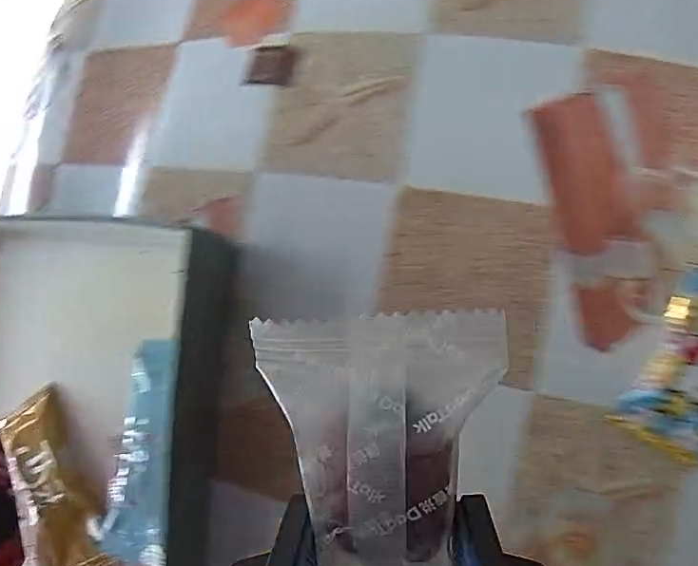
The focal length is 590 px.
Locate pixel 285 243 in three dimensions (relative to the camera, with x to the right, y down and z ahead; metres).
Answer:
(-0.030, -0.019, 0.279)

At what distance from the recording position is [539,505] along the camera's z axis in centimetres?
22.6

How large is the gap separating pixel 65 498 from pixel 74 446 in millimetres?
32

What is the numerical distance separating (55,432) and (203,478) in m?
0.11

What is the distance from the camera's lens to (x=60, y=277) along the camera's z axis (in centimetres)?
32.6

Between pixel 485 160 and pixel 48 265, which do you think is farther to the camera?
pixel 48 265

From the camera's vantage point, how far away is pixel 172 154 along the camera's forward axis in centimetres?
30.5

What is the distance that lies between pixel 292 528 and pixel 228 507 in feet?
0.63

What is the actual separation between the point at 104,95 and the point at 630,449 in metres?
0.35

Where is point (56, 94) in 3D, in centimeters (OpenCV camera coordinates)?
(-19.7, -13.2, 34.8)

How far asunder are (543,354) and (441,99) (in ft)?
0.41

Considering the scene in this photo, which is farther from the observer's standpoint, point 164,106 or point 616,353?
point 164,106

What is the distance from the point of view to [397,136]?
0.26m

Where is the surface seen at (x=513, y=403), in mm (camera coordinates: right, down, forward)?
(69, 50, 235)

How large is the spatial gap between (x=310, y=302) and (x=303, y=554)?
17.9 centimetres

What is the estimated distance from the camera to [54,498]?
0.29 m

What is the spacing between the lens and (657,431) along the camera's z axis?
20.8 cm

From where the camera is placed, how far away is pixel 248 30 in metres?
0.30

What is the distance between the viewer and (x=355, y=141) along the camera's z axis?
10.68 inches

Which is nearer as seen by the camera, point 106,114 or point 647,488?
point 647,488

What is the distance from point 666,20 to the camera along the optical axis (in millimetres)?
225
